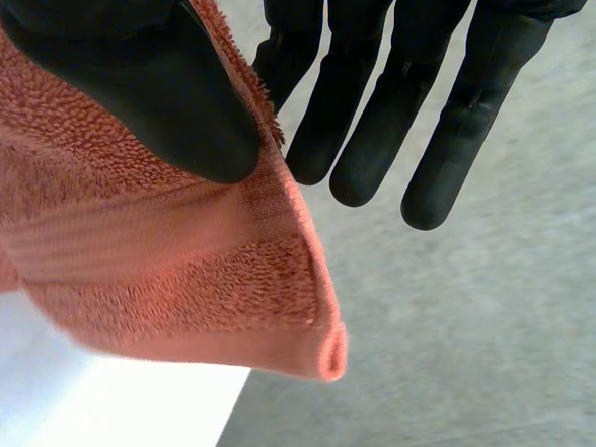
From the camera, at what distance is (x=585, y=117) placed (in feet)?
1.979

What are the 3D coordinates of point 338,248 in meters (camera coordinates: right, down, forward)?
(0.080, 0.050, 0.800)

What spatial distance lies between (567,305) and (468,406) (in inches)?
12.55

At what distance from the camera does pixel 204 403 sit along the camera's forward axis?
48.4 cm

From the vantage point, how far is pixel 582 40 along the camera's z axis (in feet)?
1.853

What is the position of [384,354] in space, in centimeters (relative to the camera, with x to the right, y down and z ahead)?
(19.0, 28.7, 87.8)

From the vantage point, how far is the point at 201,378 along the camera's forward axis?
1.620 ft

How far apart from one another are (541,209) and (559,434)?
1.740ft

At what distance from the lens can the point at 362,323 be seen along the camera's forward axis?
859 millimetres

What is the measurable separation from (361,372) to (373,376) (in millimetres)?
29

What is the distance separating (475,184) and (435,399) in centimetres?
51.0

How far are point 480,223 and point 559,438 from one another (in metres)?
0.542

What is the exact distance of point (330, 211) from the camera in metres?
0.770

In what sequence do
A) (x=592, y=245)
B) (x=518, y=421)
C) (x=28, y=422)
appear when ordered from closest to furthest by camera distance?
(x=28, y=422) < (x=592, y=245) < (x=518, y=421)

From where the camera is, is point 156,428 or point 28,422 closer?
point 28,422

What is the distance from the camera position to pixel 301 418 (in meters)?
1.025

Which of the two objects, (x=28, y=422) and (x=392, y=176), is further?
(x=392, y=176)

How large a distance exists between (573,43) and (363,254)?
18.90 inches

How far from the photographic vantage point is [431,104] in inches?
25.56

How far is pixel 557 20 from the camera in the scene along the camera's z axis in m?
0.563

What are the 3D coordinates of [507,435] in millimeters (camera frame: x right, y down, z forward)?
(469, 475, 888)

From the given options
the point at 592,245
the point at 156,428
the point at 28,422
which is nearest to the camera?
the point at 28,422
